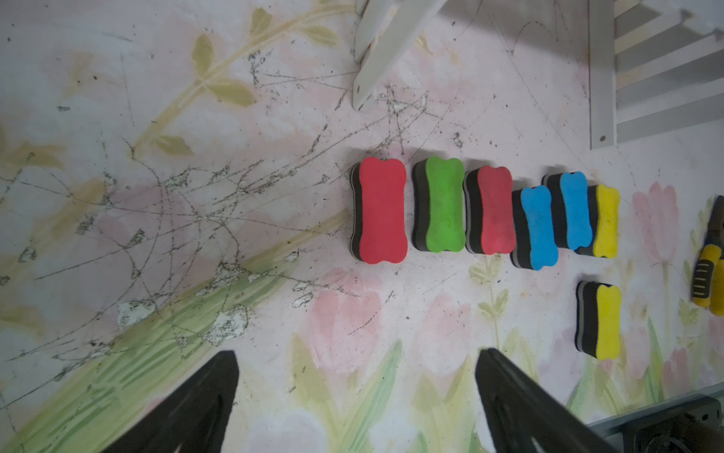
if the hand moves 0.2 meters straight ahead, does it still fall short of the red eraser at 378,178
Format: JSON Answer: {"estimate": false}
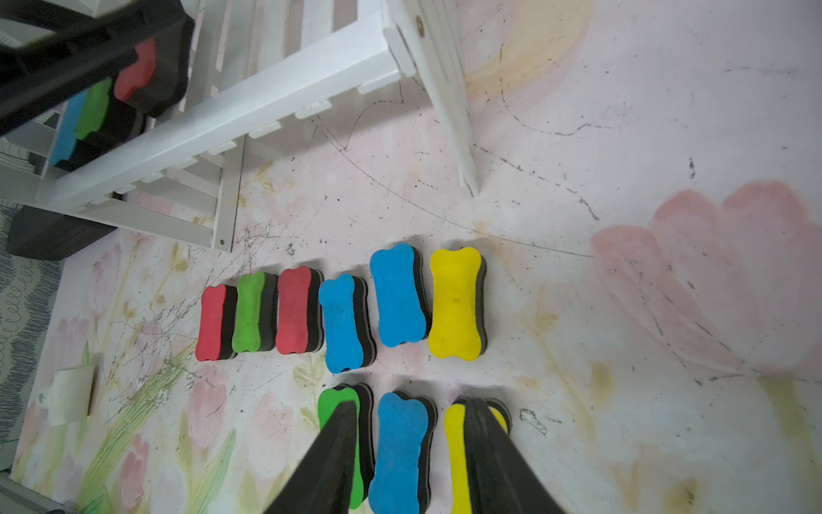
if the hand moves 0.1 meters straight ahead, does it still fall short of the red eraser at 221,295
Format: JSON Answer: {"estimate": true}
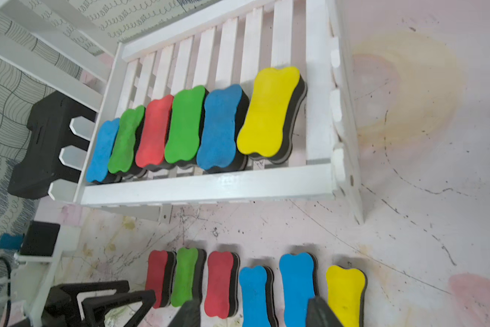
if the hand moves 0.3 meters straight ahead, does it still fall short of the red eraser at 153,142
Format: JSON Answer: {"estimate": false}
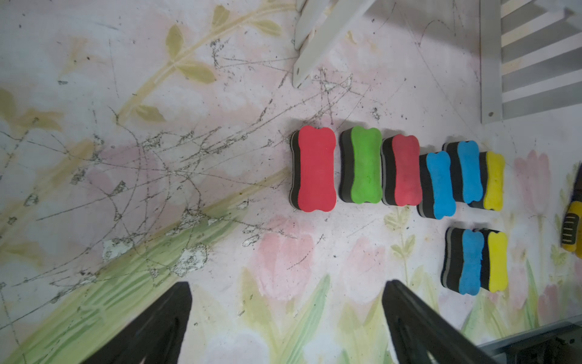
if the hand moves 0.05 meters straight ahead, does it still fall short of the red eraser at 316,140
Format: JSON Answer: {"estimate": true}
